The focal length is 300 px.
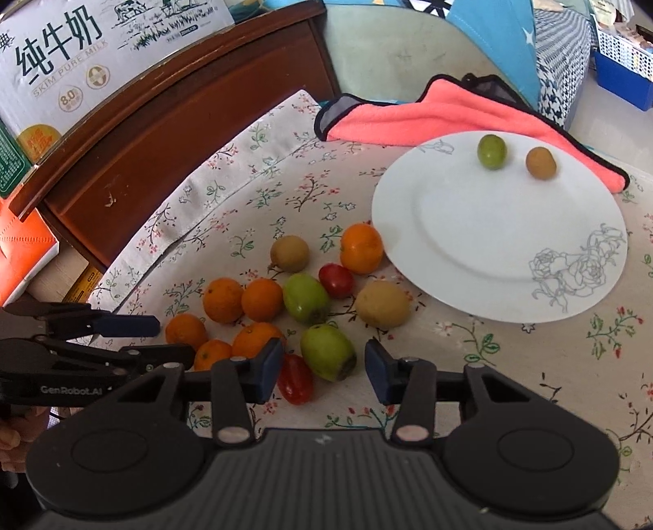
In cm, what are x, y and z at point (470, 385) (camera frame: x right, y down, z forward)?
(4.1, 3.1, 7.3)

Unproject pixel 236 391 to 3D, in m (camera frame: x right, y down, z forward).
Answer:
(-0.022, 0.031, 0.074)

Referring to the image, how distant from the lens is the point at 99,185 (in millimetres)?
266

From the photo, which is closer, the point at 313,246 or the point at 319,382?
the point at 319,382

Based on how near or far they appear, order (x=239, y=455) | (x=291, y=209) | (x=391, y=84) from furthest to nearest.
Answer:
1. (x=391, y=84)
2. (x=291, y=209)
3. (x=239, y=455)

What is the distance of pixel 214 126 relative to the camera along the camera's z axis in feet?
1.096

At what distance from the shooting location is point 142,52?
0.248 meters

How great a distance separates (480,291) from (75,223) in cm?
39.7

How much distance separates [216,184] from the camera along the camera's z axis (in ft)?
1.106

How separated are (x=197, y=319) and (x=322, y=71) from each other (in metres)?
0.416

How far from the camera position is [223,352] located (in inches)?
6.99

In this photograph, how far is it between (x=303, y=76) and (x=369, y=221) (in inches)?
11.99

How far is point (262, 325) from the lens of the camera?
178mm

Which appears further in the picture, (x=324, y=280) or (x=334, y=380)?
(x=324, y=280)

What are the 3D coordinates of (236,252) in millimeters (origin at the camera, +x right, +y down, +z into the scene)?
(-75, -19, 261)

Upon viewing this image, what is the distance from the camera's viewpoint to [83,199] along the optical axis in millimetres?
258

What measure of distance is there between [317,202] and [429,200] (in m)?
0.100

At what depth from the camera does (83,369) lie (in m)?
0.110

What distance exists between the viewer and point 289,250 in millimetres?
215

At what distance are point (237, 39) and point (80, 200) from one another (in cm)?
26.6

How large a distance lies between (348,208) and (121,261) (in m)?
0.260

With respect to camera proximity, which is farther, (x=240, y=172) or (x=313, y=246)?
(x=240, y=172)

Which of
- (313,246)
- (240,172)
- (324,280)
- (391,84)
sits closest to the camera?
(324,280)
